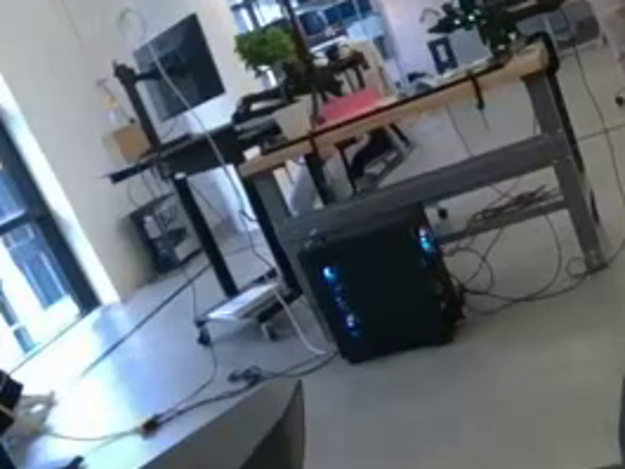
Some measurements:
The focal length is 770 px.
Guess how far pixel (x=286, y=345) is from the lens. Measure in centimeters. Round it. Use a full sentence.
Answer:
Pixel (x=286, y=345) is at a depth of 321 cm.
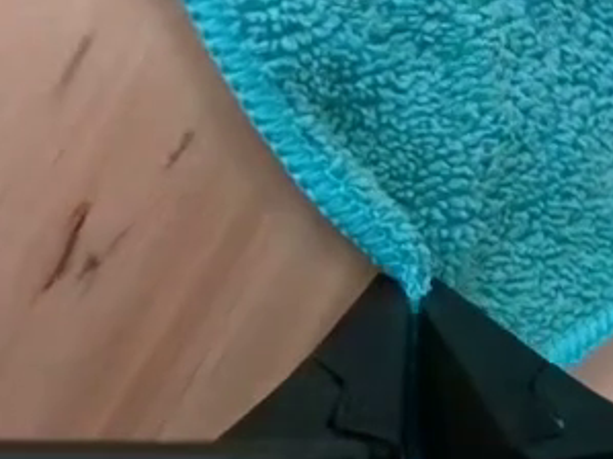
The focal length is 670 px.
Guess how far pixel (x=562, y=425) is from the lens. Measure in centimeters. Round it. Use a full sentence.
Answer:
Pixel (x=562, y=425) is at a depth of 6 cm.
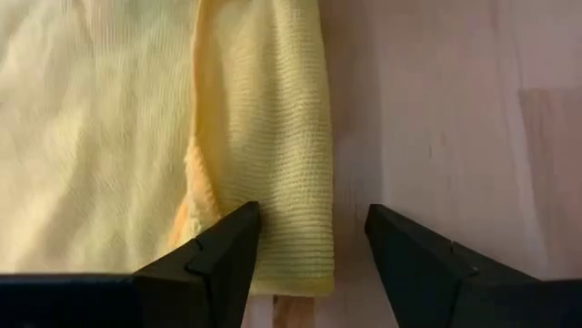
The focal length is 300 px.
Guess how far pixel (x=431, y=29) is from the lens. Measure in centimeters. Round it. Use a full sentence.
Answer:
Pixel (x=431, y=29) is at a depth of 11 cm.
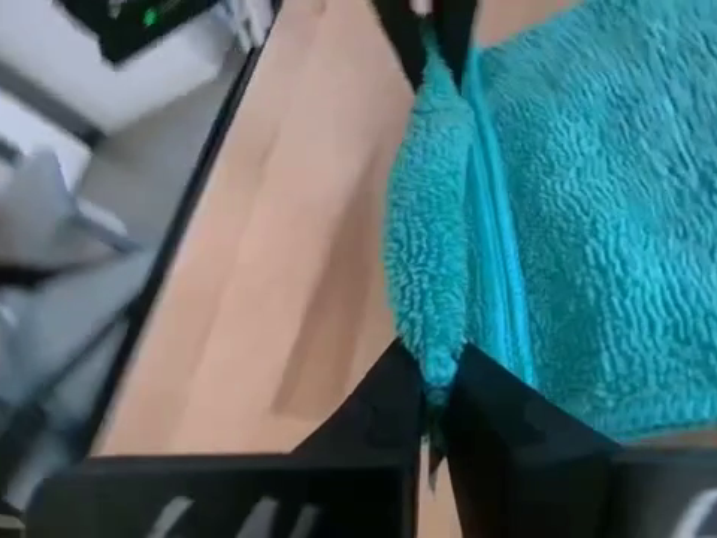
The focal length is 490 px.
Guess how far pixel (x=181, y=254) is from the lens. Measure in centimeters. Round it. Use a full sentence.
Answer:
Pixel (x=181, y=254) is at a depth of 25 cm.
